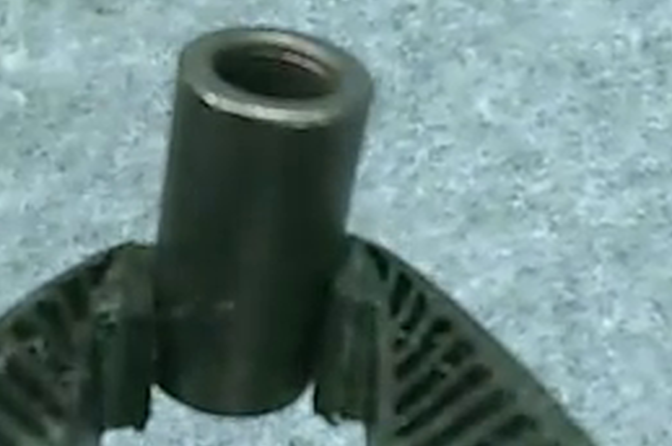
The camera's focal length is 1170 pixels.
What's the black sleeve's width? Answer in a sentence.
Measured across, the black sleeve comes to 1.8 cm.

How long is the black sleeve, as best you can tell? Answer in a sentence.
The true length of the black sleeve, not its pixel size, is 4.0 cm.

Distance of the black sleeve from the lens? Answer in a sentence.
The camera is separated from the black sleeve by 10.8 cm.

